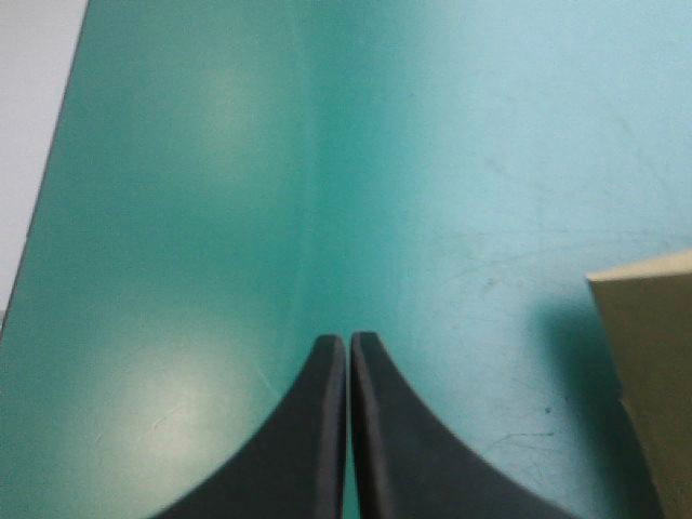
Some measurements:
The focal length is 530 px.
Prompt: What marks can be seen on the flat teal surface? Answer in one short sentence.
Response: It has faint scratches and scuff marks.

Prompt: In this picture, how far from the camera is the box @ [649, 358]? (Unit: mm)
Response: 248 millimeters.

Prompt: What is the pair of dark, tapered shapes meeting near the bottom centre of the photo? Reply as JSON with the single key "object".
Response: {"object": "gripper fingers"}

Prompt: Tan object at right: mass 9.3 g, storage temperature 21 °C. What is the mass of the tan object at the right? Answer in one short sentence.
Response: Its mass is 9.3 g.

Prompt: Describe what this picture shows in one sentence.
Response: A close view from above shows the dark tips of a gripper over a scuffed blue-green surface, with part of a tan, box-like object at the right edge.

